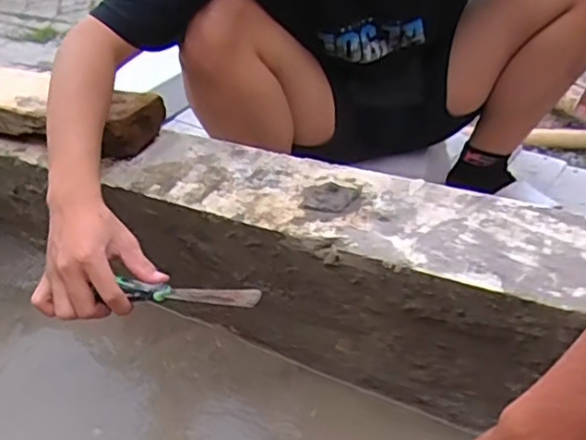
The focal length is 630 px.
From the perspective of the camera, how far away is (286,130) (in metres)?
0.930

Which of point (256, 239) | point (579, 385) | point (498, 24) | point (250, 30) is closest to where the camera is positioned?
point (579, 385)

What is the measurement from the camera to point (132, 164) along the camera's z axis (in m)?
0.799

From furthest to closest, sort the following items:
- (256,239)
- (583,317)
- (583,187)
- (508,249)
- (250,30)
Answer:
(583,187), (250,30), (256,239), (508,249), (583,317)

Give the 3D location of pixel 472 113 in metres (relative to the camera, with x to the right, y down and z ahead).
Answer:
(0.299, -0.178, 1.081)

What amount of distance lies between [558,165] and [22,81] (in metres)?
1.009

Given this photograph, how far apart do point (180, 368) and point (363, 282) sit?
287mm

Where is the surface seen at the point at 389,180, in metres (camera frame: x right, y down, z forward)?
(0.107, -0.043, 0.709)

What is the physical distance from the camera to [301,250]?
0.658 meters

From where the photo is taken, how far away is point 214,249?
28.73 inches

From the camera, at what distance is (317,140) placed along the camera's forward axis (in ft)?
3.273

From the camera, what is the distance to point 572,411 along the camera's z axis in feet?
1.058

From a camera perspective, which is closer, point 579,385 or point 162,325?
point 579,385

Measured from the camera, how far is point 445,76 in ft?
3.420

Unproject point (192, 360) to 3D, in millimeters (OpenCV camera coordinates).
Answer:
(-128, 179, 794)

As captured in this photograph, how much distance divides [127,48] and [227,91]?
153mm

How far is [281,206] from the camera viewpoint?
69.4cm

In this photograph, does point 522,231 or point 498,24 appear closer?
point 522,231

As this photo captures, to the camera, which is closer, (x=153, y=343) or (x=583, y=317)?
(x=583, y=317)

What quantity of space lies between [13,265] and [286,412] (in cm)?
50.6

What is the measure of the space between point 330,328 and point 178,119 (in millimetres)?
936

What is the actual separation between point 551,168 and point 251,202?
0.799 meters

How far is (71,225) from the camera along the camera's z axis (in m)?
0.615
